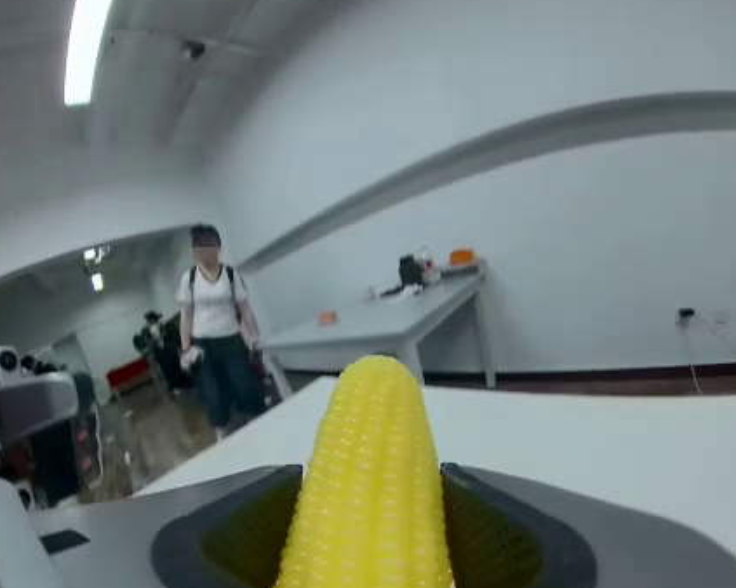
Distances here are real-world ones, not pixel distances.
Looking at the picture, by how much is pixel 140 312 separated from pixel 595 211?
707.0 cm

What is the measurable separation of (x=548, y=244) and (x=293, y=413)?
1473mm

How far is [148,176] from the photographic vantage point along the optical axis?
7.797 feet

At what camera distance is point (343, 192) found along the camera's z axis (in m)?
1.863

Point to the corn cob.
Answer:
(366, 554)

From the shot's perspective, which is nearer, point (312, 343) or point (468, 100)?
point (312, 343)

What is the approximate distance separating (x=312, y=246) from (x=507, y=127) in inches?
66.99

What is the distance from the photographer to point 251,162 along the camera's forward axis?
2.364 m

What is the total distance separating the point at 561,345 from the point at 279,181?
2.460m

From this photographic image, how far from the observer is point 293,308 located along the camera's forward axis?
8.979 feet

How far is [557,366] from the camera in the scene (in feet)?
4.452

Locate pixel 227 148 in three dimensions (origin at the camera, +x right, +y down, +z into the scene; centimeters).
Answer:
(-149.7, -160.5, 253.5)

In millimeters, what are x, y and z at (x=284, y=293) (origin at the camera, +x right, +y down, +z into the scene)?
(-890, -21, 2751)

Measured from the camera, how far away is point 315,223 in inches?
86.73

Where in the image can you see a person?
[216, 348]

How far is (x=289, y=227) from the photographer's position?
2284mm

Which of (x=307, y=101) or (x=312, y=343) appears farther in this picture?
(x=307, y=101)

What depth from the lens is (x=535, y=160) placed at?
120.0cm

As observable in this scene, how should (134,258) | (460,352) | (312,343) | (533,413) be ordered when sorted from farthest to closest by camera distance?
(134,258), (460,352), (312,343), (533,413)
